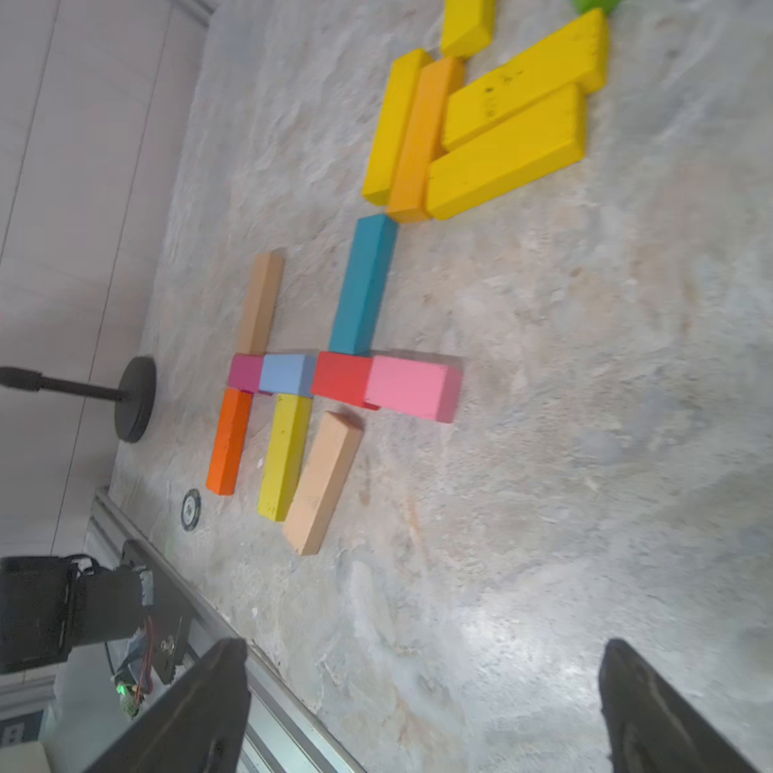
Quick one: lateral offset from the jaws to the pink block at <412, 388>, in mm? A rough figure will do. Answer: 5 mm left
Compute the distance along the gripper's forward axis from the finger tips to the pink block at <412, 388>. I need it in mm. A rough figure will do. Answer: approx. 161 mm
